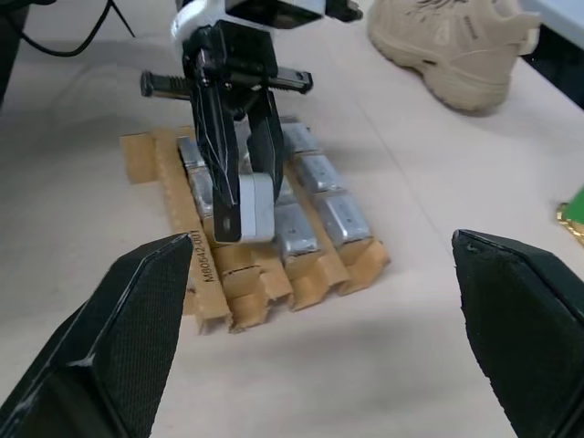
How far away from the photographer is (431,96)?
18.80 inches

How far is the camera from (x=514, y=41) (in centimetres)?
39.2

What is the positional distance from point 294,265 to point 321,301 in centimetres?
4.6

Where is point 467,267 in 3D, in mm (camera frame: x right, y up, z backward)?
(46, -13, -91)

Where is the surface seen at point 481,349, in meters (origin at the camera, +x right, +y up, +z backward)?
(0.046, -0.031, -0.084)

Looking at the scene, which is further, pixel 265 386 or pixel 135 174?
pixel 135 174

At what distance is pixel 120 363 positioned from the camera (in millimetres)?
61

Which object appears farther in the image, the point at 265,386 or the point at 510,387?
the point at 265,386

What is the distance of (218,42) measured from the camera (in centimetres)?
19.9

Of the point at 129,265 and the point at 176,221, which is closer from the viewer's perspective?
the point at 129,265

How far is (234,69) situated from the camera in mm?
203

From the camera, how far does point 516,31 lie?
38.8cm

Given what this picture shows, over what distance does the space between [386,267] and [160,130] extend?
221 millimetres

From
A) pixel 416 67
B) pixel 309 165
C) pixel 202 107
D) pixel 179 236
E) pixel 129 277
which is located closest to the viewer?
pixel 129 277

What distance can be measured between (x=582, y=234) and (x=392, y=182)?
0.190 metres

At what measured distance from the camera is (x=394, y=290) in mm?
288

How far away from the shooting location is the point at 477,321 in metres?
0.086

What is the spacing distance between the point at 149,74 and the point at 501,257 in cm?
20.6

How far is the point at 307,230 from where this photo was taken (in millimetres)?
252

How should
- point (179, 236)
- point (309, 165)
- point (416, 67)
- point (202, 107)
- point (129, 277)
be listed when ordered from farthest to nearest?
point (416, 67)
point (309, 165)
point (202, 107)
point (179, 236)
point (129, 277)

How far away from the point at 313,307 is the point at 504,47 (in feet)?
1.201

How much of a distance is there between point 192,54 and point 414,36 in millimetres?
372

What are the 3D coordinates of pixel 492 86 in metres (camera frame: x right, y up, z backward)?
(0.242, 0.154, -0.420)
